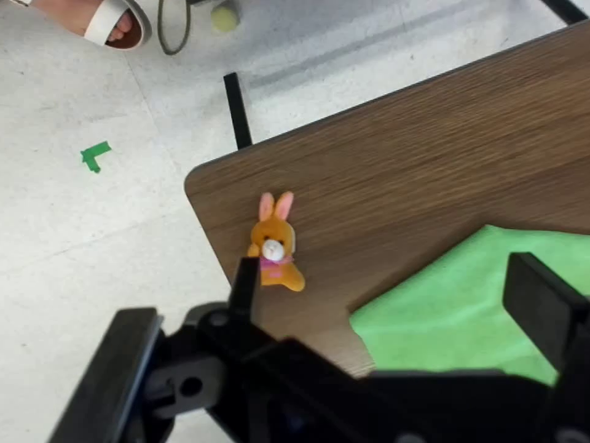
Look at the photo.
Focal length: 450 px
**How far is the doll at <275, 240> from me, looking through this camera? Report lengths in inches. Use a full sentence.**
Relative to the camera, the doll at <275, 240> sits at a depth of 14.9 inches.

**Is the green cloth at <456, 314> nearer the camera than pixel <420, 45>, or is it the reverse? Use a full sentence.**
Comparing how far the green cloth at <456, 314> and pixel <420, 45> are from the camera, the nearer is the green cloth at <456, 314>.

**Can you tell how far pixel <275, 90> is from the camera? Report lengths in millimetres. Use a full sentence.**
The z-distance from the camera to pixel <275, 90> is 1012 millimetres.

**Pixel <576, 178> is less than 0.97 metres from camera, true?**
yep

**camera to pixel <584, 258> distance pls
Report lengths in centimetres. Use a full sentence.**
Seen from the camera, pixel <584, 258> lies at a depth of 41.3 centimetres.

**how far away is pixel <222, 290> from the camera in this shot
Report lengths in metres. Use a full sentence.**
The camera is separated from pixel <222, 290> by 1.206 metres.

